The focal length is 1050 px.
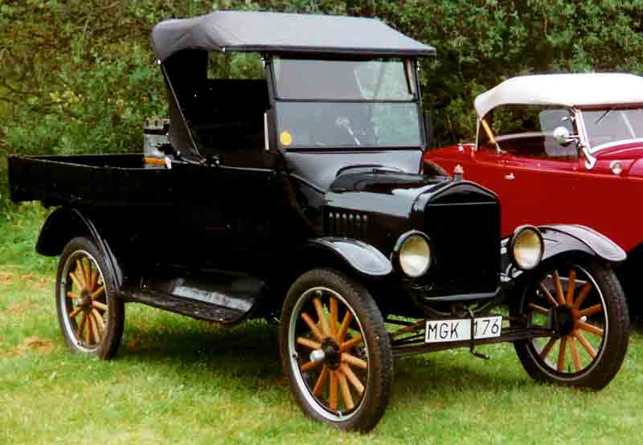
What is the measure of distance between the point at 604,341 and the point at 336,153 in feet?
6.14

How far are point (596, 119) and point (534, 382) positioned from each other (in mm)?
2683

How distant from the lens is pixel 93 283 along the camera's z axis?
23.0 feet

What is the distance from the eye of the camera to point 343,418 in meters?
5.33

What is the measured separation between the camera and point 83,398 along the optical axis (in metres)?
5.95

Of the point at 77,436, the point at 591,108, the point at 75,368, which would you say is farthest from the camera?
the point at 591,108

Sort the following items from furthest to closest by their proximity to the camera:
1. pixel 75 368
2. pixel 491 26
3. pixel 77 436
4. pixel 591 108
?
pixel 491 26
pixel 591 108
pixel 75 368
pixel 77 436

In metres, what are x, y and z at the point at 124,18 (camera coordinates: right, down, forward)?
(-2.38, -2.46, 12.70)

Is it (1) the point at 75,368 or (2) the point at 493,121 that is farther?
(2) the point at 493,121

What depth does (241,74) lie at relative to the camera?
23.9 feet

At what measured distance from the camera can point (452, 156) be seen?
9.25 m

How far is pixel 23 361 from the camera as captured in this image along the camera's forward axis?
674 cm

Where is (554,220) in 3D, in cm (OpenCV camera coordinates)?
(180, -2, 810)

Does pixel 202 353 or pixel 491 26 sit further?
pixel 491 26

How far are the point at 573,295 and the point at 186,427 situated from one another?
2.38m

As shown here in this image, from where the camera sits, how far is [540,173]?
8211 mm

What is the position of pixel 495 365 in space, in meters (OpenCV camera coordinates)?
(1.12, 0.92, 6.75)

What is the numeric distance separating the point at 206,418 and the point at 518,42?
24.6 feet

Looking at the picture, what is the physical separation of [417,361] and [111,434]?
7.67 ft

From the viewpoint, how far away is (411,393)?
19.9ft

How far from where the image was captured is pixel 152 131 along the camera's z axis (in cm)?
743

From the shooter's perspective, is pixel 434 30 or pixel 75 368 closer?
pixel 75 368

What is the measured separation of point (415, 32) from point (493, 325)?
7.34 metres
